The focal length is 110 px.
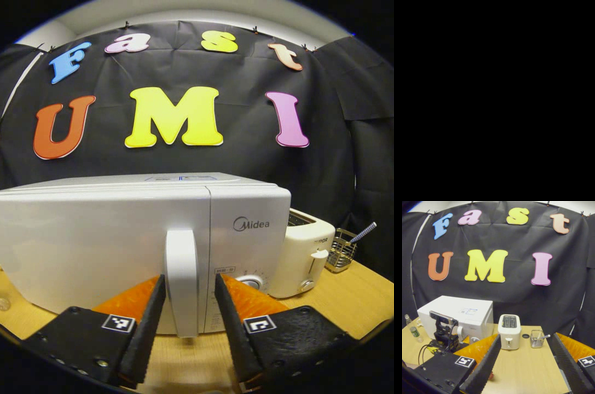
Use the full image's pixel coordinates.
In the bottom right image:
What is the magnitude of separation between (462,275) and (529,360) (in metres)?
0.906

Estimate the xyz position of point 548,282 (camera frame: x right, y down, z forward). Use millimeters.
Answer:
(404, -140, 775)

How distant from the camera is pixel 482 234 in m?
0.777

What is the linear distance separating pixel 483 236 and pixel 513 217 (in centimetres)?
34.8

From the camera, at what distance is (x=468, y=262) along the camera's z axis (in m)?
0.870

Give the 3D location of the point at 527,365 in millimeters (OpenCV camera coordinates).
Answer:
(121, 406, 420)

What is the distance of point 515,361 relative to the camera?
0.463 m

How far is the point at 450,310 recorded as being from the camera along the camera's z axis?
541 mm

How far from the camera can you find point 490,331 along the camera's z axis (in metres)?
0.664

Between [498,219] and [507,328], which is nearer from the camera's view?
[507,328]

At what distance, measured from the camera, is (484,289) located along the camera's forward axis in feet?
2.982

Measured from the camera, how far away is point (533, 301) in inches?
33.52

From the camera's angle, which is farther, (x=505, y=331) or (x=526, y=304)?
(x=526, y=304)

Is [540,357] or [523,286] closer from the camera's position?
[540,357]

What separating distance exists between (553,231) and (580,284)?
61.8 cm

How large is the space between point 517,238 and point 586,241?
0.677 m

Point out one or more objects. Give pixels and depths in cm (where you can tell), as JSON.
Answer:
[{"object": "white toaster", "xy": [509, 331], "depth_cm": 51.5}, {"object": "wire basket", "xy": [536, 338]}, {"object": "microwave", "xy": [459, 312], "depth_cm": 52.7}, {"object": "food", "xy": [491, 375]}, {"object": "bottle", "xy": [413, 328]}]

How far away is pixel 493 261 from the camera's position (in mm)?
838
